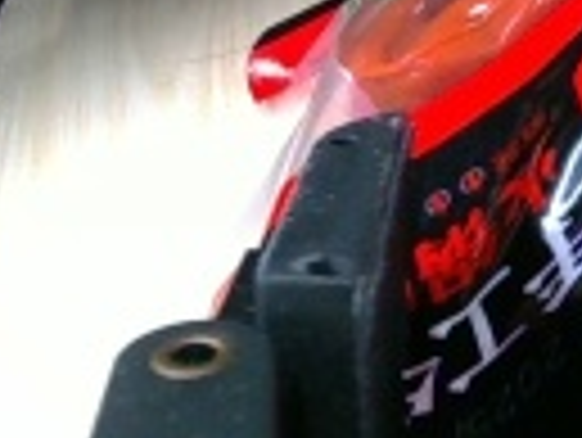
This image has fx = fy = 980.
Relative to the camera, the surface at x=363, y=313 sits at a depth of 0.074m.
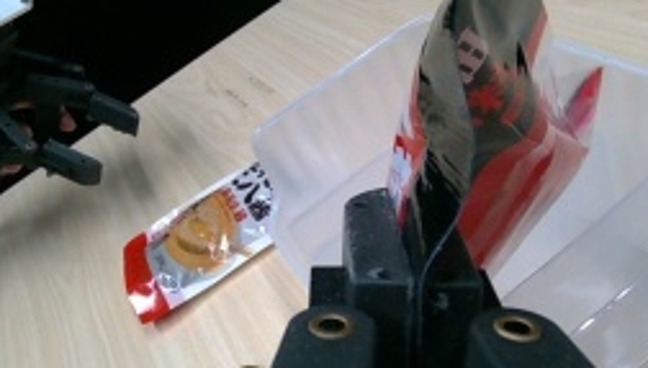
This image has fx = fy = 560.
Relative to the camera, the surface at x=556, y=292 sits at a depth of 0.211m.
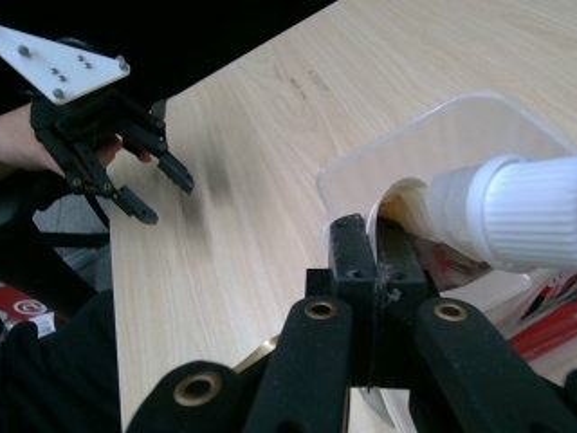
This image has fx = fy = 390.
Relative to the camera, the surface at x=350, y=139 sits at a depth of 0.381m.
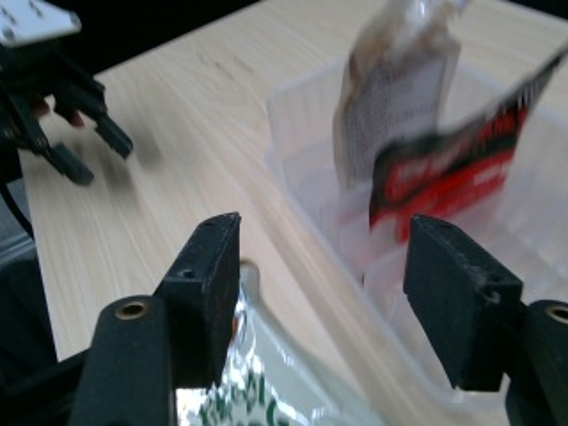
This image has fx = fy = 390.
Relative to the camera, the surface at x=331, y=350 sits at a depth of 0.252m.
